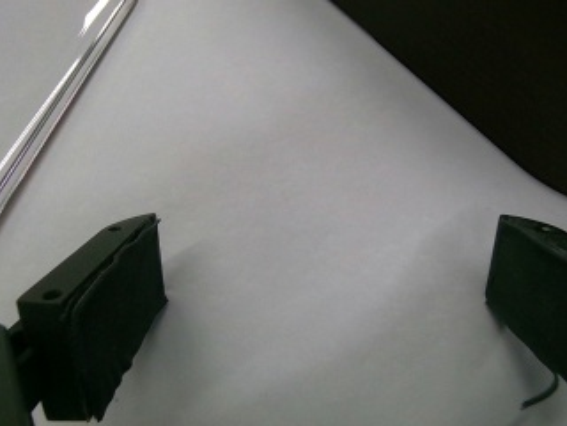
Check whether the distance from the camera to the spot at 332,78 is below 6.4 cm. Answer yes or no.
no
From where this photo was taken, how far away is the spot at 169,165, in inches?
4.8 in
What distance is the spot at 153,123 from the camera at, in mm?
127 mm
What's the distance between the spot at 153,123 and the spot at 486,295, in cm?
11.0 cm
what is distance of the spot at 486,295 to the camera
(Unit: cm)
9.1 cm
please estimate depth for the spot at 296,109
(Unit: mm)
129 mm
